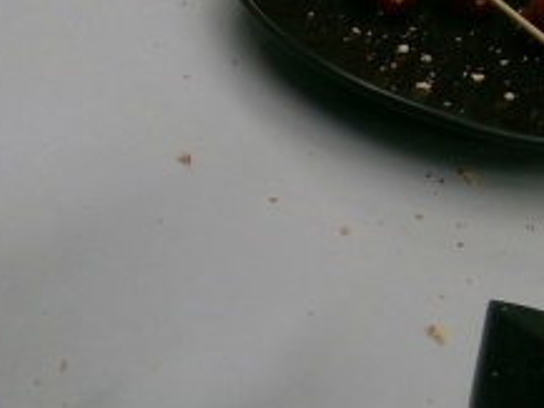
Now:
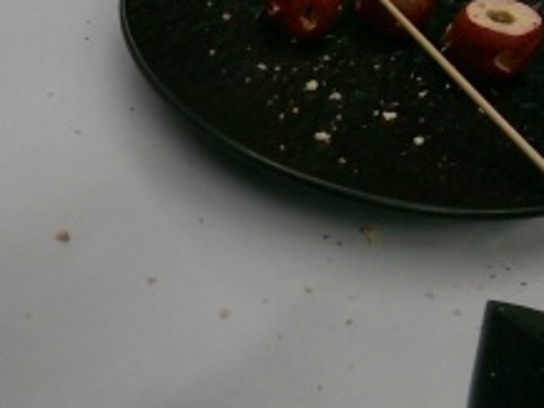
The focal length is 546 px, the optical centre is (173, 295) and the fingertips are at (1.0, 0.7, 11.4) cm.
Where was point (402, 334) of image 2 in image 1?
[510, 257]
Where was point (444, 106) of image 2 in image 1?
[524, 73]
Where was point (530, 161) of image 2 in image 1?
out of view
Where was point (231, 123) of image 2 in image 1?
[338, 62]
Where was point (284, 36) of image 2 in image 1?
[372, 8]
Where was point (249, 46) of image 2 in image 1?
[342, 14]
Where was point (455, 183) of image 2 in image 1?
out of view
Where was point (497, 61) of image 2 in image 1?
out of view
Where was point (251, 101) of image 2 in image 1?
[354, 55]
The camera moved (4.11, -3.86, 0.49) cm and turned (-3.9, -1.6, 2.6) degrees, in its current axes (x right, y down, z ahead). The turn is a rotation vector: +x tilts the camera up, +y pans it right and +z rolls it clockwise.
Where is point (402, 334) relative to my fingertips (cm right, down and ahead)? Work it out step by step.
In image 1: (510, 257)
Lens distortion: small
Without the rotation = (510, 257) rotated by (3.9, 1.6, -2.6) degrees = (531, 202)
Shift in y = 202 − 334 = -132 px
Pixels from centre = 202 − 295 = -93 px
Depth = (focal length × move down − pixels from centre × move ahead) / shift = (546 × (-3.86) − (-93) × 0.49) / (-132) = (-2107.56 − (-45.57)) / (-132) = -2061.99 / (-132) = 15.6 cm
Right of the camera = (x − centre x) × depth / focal length = (402 − 173) × 15.6 / 546 = 6.5 cm
Down from the camera = (y − centre y) × depth / focal length = (334 − 295) × 15.6 / 546 = 1.1 cm
Offset = (right, down, depth) − fingertips = (6.5, 1.1, 15.6) − (1.0, 0.7, 11.4) = (5.5, 0.4, 4.2) cm
Between the fingers? no
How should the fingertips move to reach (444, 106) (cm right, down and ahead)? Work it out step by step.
In image 1: (524, 73)
Lens distortion: small
Without the rotation = (524, 73) rotated by (3.9, 1.6, -2.6) degrees = (546, 7)
Shift in x = 546 − 444 = 102 px
Pixels from centre = 546 − 173 = 373 px
Depth = (focal length × move right − pixels from centre × move ahead) / shift = (546 × 4.11 − 373 × 0.49) / 102 = (2244.06 − 182.77) / 102 = 2061.29 / 102 = 20.2 cm
Right of the camera = (x − centre x) × depth / focal length = (444 − 173) × 20.2 / 546 = 10.0 cm
Down from the camera = (y − centre y) × depth / focal length = (106 − 295) × 20.2 / 546 = -7.0 cm
Offset = (right, down, depth) − fingertips = (10.0, -7.0, 20.2) − (1.0, 0.7, 11.4) = (9.0, -7.7, 8.8) cm
Between the fingers? no
